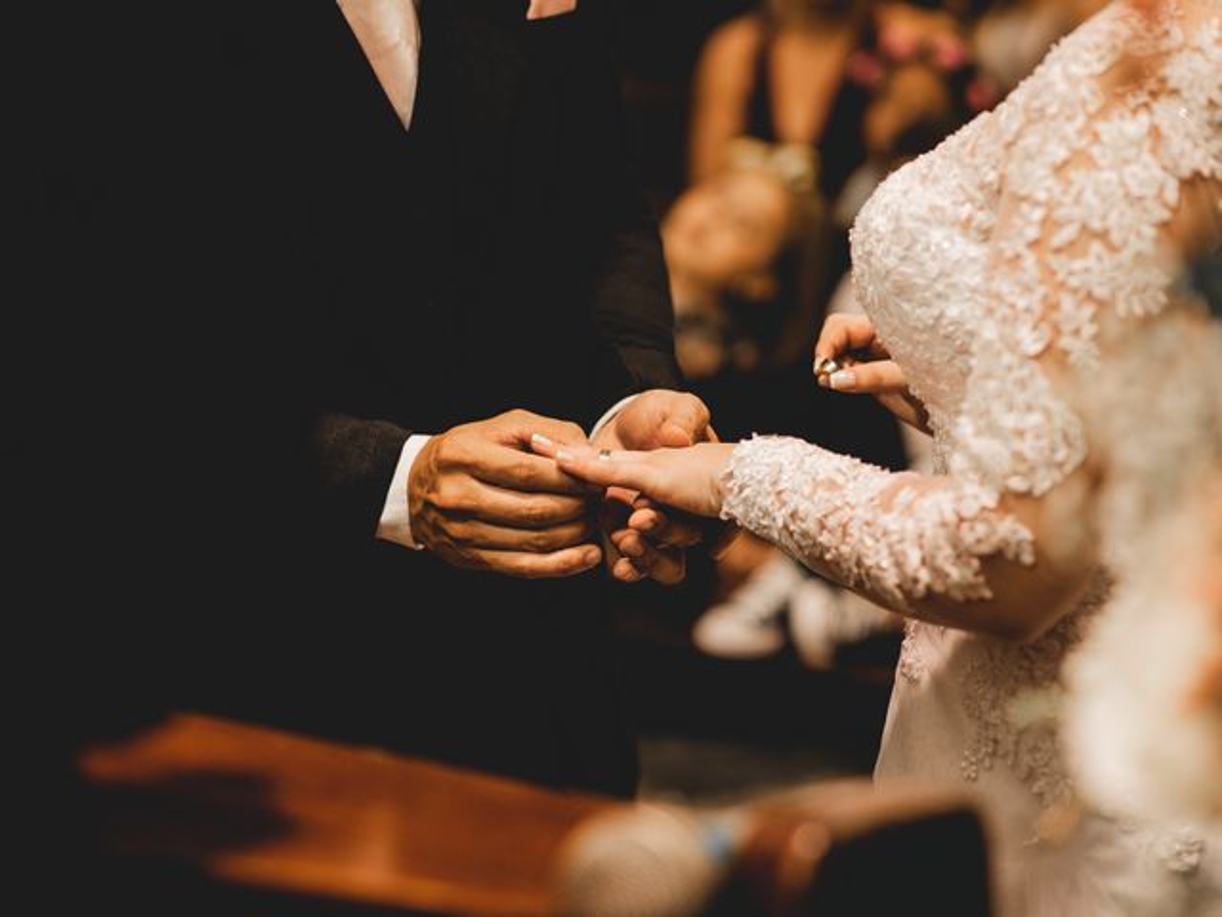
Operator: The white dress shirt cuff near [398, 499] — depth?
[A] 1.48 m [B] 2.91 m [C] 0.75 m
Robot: A
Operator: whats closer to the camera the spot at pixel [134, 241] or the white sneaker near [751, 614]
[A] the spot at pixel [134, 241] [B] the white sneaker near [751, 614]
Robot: A
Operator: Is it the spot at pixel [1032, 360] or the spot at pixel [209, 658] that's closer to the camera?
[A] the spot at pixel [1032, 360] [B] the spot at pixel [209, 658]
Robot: A
